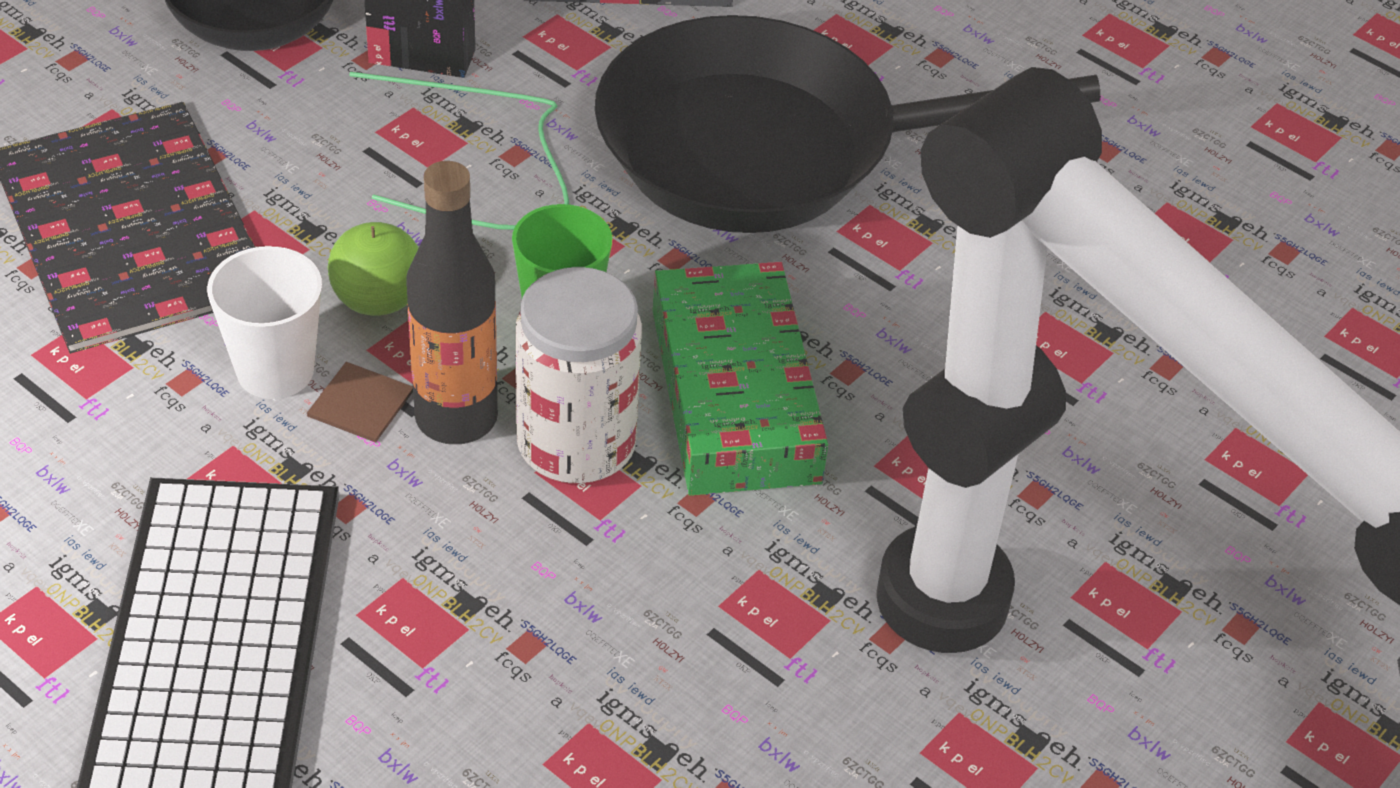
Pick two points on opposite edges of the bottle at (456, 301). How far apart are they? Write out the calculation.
Actual size ~ 5.8 cm
Opposite edges: (408, 304), (495, 300)
Size in the image = sqrt((495 - 408)**2 + (304 - 300)**2) = 87 px
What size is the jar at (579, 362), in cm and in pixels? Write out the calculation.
Actual size ~ 15.4 cm
Opposite edges: (579, 267), (579, 482)
Size in the image = 482 - 267 = 215 px
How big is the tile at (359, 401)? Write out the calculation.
Actual size ~ 5.7 cm
Opposite edges: (325, 388), (395, 415)
Size in the image = sqrt((395 - 325)**2 + (415 - 388)**2) = 75 px
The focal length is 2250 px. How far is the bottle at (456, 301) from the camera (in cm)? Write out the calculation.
Distance from the camera = focal length * actual size / size in the image = 2250 * 5.8 / 87 = 150.0 cm
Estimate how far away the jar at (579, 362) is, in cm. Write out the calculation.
Distance from the camera = focal length * actual size / size in the image = 2250 * 15.4 / 215 = 161.2 cm
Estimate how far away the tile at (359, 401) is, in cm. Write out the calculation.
Distance from the camera = focal length * actual size / size in the image = 2250 * 5.7 / 75 = 171.0 cm
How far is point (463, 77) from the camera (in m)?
1.879
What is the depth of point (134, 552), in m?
1.512
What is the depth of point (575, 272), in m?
1.535
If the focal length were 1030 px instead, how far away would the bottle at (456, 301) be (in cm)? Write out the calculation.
Distance from the camera = focal length * actual size / size in the image = 1030 * 5.8 / 87 = 68.7 cm
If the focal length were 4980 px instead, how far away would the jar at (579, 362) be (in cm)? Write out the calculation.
Distance from the camera = focal length * actual size / size in the image = 4980 * 15.4 / 215 = 356.7 cm
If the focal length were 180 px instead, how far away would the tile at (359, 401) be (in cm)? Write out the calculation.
Distance from the camera = focal length * actual size / size in the image = 180 * 5.7 / 75 = 13.7 cm
